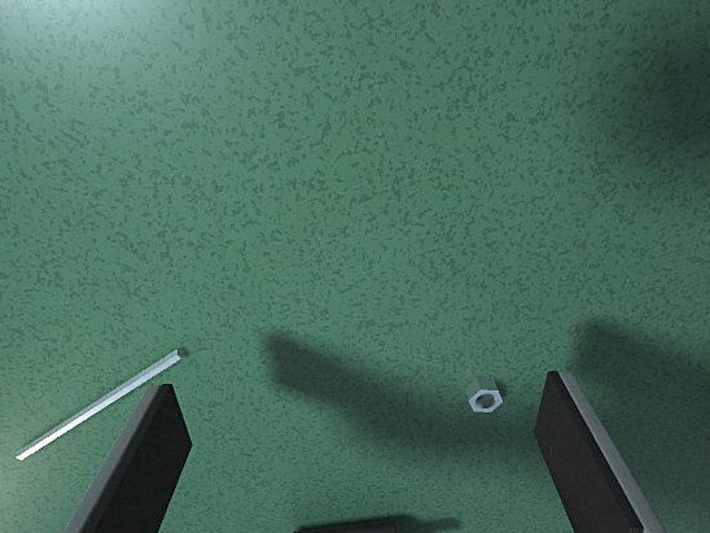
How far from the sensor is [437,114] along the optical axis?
9.8 cm

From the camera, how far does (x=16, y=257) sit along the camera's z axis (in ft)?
0.38

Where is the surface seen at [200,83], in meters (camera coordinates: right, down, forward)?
(-0.032, -0.038, 0.094)

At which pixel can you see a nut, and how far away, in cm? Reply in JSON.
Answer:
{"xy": [485, 400], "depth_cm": 14.1}

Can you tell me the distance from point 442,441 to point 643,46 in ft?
0.42

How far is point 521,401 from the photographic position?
0.471ft

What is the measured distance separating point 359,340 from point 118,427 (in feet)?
0.28

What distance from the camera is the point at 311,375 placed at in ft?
0.45

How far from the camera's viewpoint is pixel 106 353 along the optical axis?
13.1 centimetres

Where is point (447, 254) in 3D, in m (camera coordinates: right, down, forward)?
(0.025, -0.003, 0.116)

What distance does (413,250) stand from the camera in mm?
115

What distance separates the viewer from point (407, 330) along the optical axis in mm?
128

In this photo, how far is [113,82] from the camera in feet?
0.31

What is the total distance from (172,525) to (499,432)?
131 mm

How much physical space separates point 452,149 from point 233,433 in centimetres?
11.4
